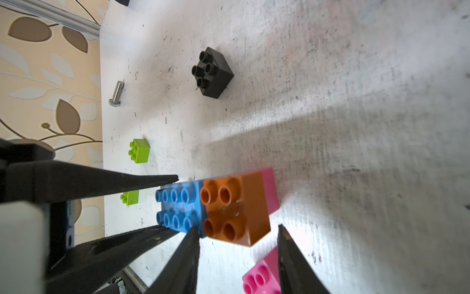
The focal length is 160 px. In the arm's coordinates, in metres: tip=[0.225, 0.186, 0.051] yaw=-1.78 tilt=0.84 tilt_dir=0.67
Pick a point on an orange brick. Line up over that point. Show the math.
Orange brick: pixel (235, 208)
Going straight down, the gripper lands at: (240, 237)
Gap right in the image ≈ 0.000 m
Gap up in the image ≈ 0.016 m
Image right, in the arm's axes = (cos(yaw), sin(yaw)) = (cos(-1.78), sin(-1.78)) = (-0.208, -0.978)
Image up, in the arm's axes = (-sin(yaw), cos(yaw)) = (0.978, -0.208)
Move = gap right × image right + gap up × image up = 0.000 × (-0.208, -0.978) + 0.016 × (0.978, -0.208) = (0.016, -0.003) m
Goal = tip + move = (0.225, 0.186) + (0.016, -0.003) = (0.241, 0.183) m
Length of the move = √(0.016² + (-0.003)²) = 0.016 m
Lined up to begin with (within 0.02 m)? 0.016 < 0.02, so yes
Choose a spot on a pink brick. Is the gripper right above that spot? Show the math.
Pink brick: pixel (271, 188)
Going straight down, the gripper lands at: (240, 237)
Gap right in the image ≈ -0.002 m
Gap up in the image ≈ 0.020 m
Image right, in the arm's axes = (cos(yaw), sin(yaw)) = (cos(-1.78), sin(-1.78)) = (-0.208, -0.978)
Image up, in the arm's axes = (-sin(yaw), cos(yaw)) = (0.978, -0.208)
Move = gap right × image right + gap up × image up = -0.002 × (-0.208, -0.978) + 0.020 × (0.978, -0.208) = (0.020, -0.002) m
Goal = tip + move = (0.225, 0.186) + (0.020, -0.002) = (0.245, 0.184) m
Length of the move = √(0.020² + (-0.002)²) = 0.02010 m
Lined up (within 0.02 m)? 0.02010 ≥ 0.02, so no
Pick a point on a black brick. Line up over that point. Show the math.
Black brick: pixel (212, 72)
Going straight down, the gripper lands at: (240, 237)
Gap right in the image ≈ -0.056 m
Gap up in the image ≈ 0.116 m
Image right, in the arm's axes = (cos(yaw), sin(yaw)) = (cos(-1.78), sin(-1.78)) = (-0.208, -0.978)
Image up, in the arm's axes = (-sin(yaw), cos(yaw)) = (0.978, -0.208)
Move = gap right × image right + gap up × image up = -0.056 × (-0.208, -0.978) + 0.116 × (0.978, -0.208) = (0.125, 0.031) m
Goal = tip + move = (0.225, 0.186) + (0.125, 0.031) = (0.350, 0.217) m
Length of the move = √(0.125² + 0.031²) = 0.129 m
Lined up to begin with (within 0.02 m)? 0.129 ≥ 0.02, so no
